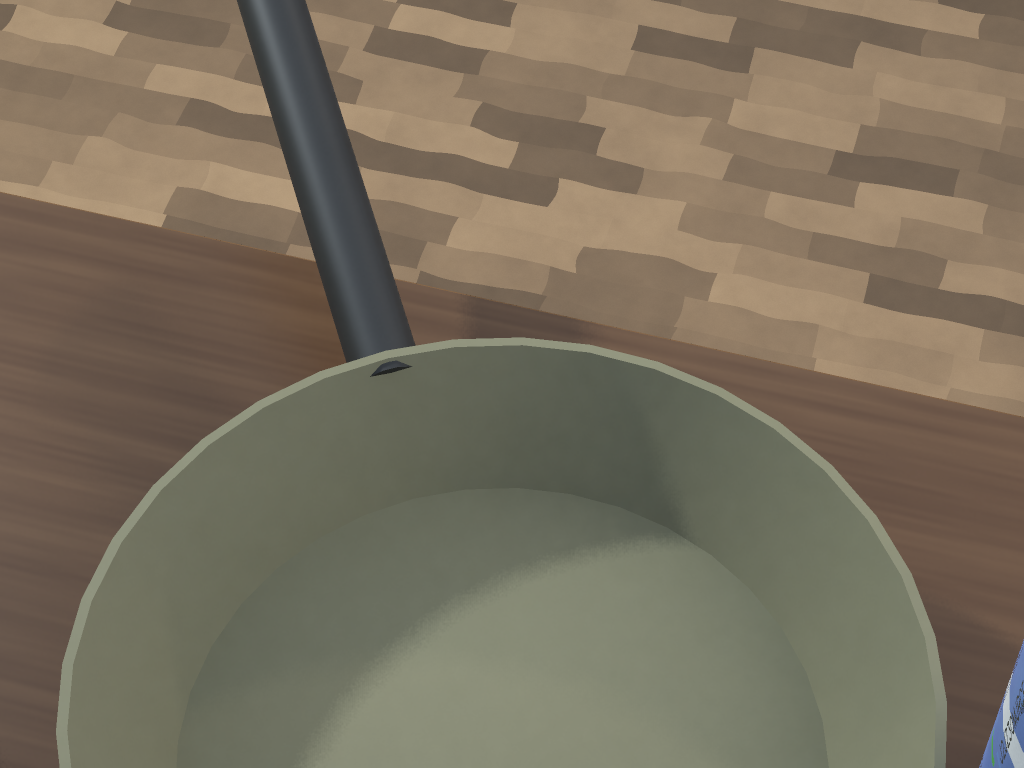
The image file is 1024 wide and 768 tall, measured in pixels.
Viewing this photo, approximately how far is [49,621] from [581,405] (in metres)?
0.172

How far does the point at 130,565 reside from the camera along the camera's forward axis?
64.7 cm

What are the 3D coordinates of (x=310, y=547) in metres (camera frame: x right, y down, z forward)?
(-0.061, 0.050, 0.693)

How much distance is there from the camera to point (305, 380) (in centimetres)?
68.0

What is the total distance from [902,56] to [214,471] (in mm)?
1313

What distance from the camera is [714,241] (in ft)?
5.764

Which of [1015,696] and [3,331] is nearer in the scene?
[1015,696]

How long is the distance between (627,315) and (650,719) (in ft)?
3.497

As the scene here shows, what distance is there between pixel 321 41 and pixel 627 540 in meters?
1.254

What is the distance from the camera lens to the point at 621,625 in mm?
677

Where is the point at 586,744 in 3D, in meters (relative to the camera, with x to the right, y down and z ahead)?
(0.021, 0.103, 0.653)

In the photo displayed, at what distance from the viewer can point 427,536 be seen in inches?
27.39

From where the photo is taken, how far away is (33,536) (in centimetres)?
70.0

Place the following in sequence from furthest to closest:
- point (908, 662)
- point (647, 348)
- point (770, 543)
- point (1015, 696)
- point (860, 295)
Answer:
1. point (860, 295)
2. point (647, 348)
3. point (770, 543)
4. point (908, 662)
5. point (1015, 696)

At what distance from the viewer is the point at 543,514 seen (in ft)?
2.299

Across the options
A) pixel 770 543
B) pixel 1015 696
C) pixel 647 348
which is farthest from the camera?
pixel 647 348

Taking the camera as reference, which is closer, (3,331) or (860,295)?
(3,331)

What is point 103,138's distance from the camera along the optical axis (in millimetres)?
1821

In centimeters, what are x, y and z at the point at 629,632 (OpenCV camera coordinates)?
(3.5, 7.4, 67.5)

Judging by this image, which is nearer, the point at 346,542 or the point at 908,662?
the point at 908,662

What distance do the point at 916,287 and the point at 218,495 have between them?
1135 millimetres

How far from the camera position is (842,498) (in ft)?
2.154

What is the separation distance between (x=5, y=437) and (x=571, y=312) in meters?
1.014
